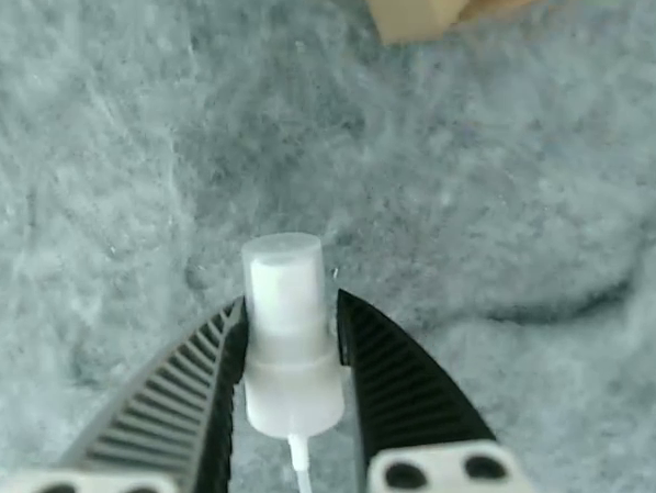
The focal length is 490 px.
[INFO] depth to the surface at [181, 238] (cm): 13.5
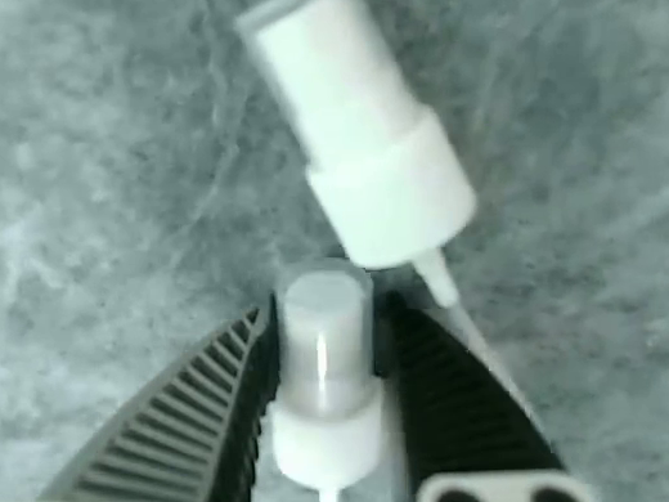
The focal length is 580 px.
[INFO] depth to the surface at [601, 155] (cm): 10.2
